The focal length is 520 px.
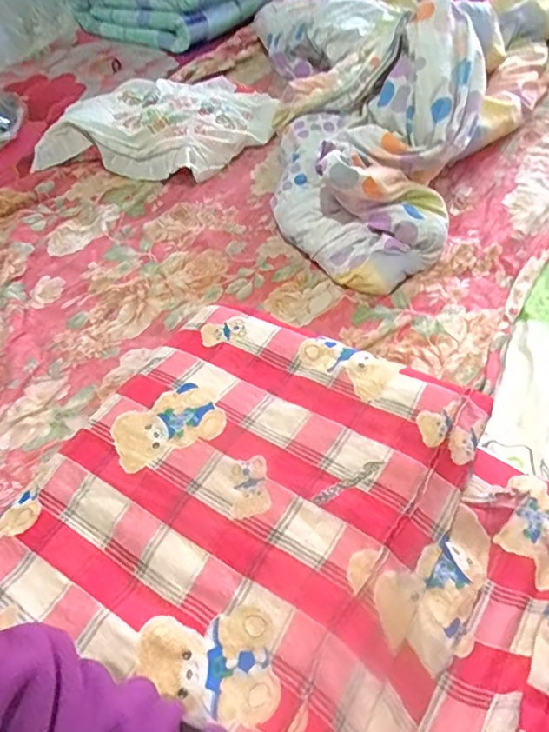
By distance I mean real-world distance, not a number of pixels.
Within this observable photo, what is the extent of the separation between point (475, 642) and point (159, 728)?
0.291 meters

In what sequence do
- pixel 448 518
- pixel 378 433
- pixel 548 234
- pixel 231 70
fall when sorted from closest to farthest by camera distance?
pixel 448 518 → pixel 378 433 → pixel 548 234 → pixel 231 70

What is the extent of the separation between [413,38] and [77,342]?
711 mm

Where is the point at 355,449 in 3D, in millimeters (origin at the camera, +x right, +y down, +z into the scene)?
(82, 85, 529)

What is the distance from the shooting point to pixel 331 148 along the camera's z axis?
771 millimetres

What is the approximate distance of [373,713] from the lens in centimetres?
41.4

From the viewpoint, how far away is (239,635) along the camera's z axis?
441 mm

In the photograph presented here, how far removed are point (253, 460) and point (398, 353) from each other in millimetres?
299

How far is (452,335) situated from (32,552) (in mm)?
586

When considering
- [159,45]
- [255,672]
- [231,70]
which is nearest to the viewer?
[255,672]

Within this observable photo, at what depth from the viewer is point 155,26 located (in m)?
1.561

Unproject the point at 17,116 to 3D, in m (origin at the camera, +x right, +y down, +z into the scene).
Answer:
(-0.650, -0.630, 1.323)

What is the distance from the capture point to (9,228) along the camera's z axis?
1052mm

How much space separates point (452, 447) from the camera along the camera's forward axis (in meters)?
0.509

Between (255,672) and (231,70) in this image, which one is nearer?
(255,672)

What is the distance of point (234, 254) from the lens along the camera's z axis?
3.055 ft

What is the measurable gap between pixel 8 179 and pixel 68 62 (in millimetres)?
660

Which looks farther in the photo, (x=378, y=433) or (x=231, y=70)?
(x=231, y=70)

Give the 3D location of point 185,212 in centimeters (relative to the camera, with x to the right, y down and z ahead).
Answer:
(-17.6, -30.3, 103.1)

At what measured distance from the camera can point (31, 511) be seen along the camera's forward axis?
52.4 cm

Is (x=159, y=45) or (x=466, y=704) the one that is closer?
(x=466, y=704)

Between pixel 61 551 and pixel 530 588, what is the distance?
0.445 meters

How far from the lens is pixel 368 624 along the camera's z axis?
1.446 feet
